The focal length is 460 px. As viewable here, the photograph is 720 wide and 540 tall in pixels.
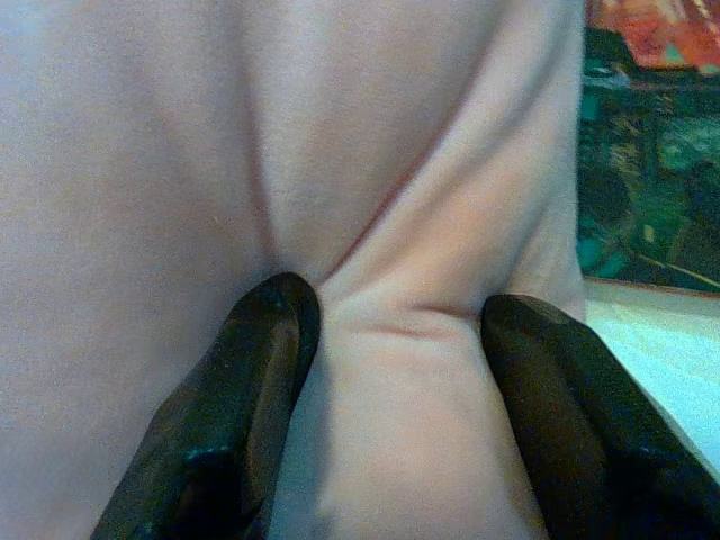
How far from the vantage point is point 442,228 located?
9.5 cm

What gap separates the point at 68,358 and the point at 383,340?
0.058m

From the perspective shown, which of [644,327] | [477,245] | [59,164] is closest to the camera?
[59,164]

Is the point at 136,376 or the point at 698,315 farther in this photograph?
the point at 698,315

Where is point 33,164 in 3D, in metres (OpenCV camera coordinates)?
(-0.051, -0.016, 0.070)

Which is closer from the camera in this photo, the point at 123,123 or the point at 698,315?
the point at 123,123

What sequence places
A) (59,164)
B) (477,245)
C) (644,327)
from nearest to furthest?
(59,164) → (477,245) → (644,327)

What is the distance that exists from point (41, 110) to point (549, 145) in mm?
93

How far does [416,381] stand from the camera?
0.092m

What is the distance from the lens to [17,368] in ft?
0.241

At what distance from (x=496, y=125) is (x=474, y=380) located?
52mm

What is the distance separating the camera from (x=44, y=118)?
2.74 inches

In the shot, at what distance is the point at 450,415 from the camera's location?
0.088 metres

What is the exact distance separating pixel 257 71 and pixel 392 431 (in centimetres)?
7.0

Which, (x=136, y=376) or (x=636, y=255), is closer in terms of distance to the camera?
(x=136, y=376)

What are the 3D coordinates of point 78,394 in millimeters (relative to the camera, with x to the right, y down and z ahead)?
(-47, 21, 76)

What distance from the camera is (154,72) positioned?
2.85 inches

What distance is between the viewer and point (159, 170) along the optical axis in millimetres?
77

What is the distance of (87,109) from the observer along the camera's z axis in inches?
2.78

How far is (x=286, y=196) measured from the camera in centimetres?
8.7

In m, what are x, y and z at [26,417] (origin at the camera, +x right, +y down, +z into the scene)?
(-0.055, 0.024, 0.074)

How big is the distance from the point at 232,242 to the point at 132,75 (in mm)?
33

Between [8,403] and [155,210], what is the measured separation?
0.127 ft
